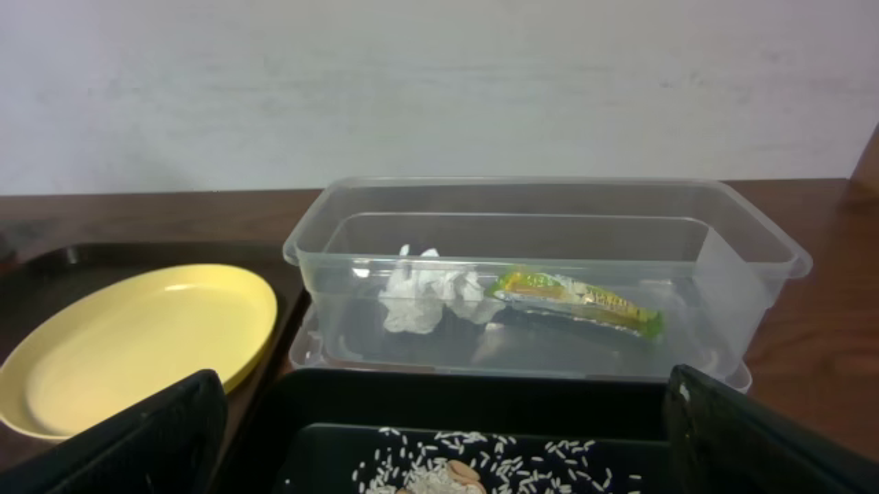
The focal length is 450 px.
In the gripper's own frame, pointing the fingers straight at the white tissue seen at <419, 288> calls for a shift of 1.1cm to the left and 7.3cm down.
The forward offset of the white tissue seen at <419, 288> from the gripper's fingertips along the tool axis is 17.6cm.
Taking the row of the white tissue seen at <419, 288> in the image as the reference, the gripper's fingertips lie below it.
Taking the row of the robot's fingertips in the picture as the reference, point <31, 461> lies below it.
